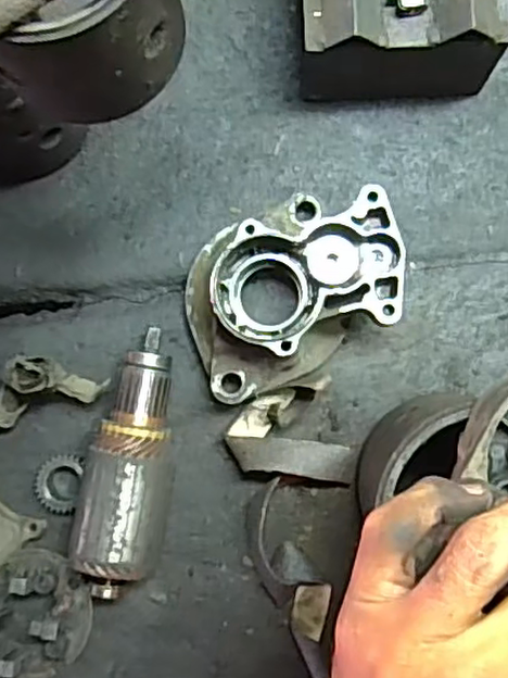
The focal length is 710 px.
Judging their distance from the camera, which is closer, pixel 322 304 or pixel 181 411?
pixel 322 304

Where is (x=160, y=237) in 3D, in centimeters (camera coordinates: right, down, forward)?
(-6.3, -6.9, 48.0)

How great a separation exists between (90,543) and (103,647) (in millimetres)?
87

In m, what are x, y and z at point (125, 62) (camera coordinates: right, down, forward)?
(-0.052, -0.112, 0.286)

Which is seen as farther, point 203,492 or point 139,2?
point 203,492

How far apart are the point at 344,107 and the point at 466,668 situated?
369 millimetres

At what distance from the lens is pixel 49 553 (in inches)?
18.92

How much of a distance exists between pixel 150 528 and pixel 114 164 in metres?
0.240

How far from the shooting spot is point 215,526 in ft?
1.555

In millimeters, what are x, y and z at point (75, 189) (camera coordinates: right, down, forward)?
(-121, -102, 487)

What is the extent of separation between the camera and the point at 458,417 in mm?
341

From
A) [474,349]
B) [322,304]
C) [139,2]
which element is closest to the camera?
[139,2]

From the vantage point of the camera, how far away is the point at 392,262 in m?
0.423

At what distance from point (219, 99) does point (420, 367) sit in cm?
22.8

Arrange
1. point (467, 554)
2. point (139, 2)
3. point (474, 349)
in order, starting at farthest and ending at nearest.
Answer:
point (474, 349) → point (139, 2) → point (467, 554)

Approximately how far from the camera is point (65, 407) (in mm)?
483

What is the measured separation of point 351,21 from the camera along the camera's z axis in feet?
1.286

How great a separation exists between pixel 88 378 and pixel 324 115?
9.33 inches

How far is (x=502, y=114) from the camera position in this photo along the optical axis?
473mm

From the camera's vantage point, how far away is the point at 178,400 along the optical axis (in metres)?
0.482

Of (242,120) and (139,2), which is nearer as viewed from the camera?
(139,2)

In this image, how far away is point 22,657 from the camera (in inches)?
18.12

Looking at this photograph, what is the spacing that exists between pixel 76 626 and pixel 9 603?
0.150 ft
